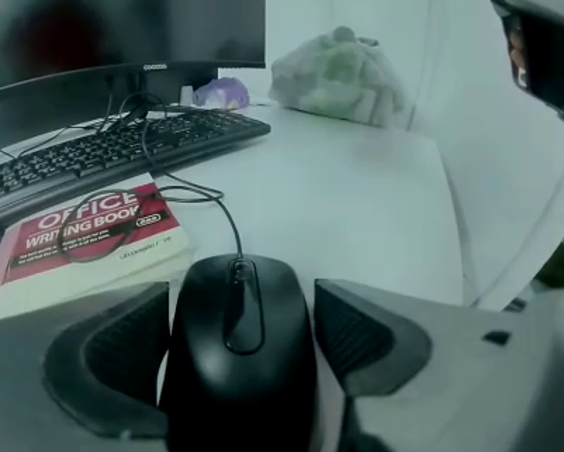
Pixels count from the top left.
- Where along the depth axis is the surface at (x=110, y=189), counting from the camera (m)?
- 0.146 m or so.
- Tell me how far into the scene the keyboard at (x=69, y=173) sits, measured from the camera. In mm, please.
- Close to 124 mm.
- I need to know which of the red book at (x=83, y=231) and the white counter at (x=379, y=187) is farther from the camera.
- Probably the white counter.
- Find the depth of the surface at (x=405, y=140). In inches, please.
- The surface at (x=405, y=140) sits about 17.0 in away.
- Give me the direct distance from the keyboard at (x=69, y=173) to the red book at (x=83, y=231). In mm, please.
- 73 mm or so.
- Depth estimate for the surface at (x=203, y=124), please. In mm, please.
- Estimated at 248 mm.
